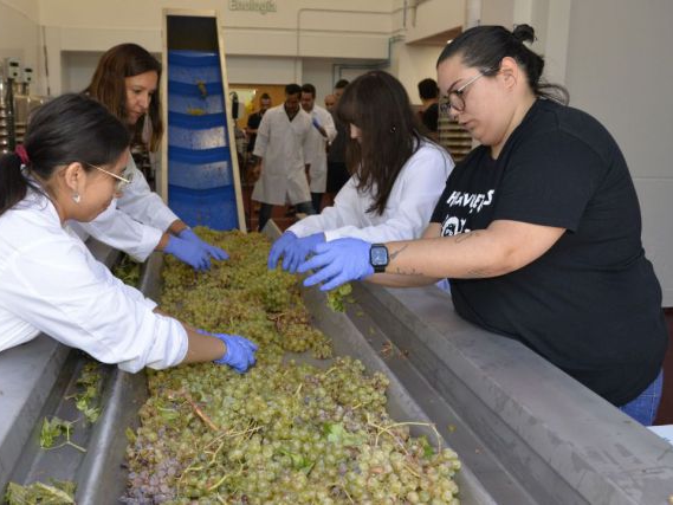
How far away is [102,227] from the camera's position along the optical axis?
2506 mm

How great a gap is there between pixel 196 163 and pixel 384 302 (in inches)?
146

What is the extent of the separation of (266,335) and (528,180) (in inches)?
39.8

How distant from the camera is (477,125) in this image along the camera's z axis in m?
1.75

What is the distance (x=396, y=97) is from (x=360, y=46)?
34.1 feet

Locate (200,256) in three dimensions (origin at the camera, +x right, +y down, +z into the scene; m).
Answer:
(-0.60, 0.02, 2.73)

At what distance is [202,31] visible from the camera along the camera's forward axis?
247 inches

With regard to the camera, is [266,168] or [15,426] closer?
[15,426]

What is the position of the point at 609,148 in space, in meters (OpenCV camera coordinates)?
(0.66, -0.25, 1.56)

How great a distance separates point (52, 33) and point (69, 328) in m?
11.4

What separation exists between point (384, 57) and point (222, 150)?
304 inches

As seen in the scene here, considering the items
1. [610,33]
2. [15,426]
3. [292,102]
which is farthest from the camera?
[292,102]

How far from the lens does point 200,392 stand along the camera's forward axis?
1564 mm

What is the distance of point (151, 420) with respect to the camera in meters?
1.46

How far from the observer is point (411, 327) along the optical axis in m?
1.97

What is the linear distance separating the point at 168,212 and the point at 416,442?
2173mm

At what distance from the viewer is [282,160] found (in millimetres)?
7708

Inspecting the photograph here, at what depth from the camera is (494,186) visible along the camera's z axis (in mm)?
1772

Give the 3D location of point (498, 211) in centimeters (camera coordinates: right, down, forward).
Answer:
(39, -10, 154)

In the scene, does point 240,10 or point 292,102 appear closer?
point 292,102

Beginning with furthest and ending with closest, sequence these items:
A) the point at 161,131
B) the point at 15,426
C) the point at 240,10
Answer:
the point at 240,10 → the point at 161,131 → the point at 15,426

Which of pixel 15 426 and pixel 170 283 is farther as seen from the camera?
pixel 170 283

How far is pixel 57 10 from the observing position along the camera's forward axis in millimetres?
11062
